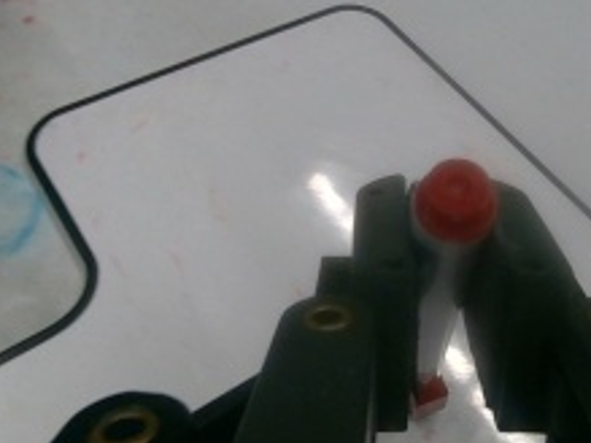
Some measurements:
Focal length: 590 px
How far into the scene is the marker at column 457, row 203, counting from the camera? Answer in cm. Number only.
8.6
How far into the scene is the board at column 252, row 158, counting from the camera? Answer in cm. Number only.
22.2
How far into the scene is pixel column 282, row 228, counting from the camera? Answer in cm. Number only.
20.6
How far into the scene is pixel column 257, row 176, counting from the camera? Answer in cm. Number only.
21.7
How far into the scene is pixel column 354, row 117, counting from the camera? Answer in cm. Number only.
23.4
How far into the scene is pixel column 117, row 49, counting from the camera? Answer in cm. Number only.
25.6
